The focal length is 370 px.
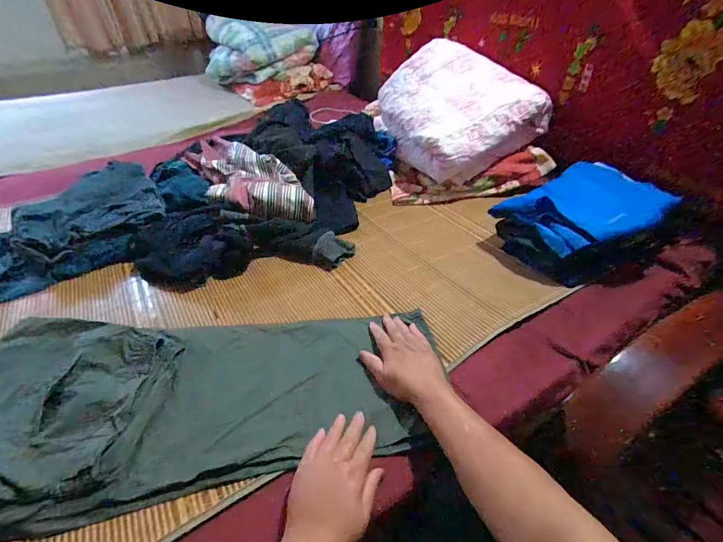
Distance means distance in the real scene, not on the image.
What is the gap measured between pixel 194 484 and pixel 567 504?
1.288 ft

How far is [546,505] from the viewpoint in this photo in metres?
0.335

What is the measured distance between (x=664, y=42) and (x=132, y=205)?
45.34 inches

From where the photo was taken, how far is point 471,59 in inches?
40.90

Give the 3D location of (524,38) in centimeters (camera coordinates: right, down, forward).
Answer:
(43.3, -61.9, 98.3)

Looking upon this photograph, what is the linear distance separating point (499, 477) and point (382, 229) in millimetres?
592

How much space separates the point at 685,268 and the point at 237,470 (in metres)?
0.862

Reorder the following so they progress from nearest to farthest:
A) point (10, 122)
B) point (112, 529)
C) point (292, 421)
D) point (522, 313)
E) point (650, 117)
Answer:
1. point (112, 529)
2. point (292, 421)
3. point (522, 313)
4. point (650, 117)
5. point (10, 122)

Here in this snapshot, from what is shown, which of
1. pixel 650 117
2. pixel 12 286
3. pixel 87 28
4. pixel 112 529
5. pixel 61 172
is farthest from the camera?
pixel 87 28

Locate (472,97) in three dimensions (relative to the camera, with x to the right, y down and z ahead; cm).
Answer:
(28.6, -44.7, 95.3)

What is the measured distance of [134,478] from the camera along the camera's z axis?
1.394ft

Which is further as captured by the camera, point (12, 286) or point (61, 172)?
point (61, 172)

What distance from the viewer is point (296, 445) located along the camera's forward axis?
466mm

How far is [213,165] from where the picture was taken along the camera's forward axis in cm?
90.2

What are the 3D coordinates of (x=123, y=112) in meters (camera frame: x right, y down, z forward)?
(-1.075, -0.717, 1.668)

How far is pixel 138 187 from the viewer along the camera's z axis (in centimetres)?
86.6

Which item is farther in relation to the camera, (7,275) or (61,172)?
(61,172)

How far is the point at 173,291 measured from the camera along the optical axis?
0.714 metres

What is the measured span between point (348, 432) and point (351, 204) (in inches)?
23.18

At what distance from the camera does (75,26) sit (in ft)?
6.838

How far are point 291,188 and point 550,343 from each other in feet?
2.021

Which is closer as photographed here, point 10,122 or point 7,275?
point 7,275

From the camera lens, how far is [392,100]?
1.082 metres
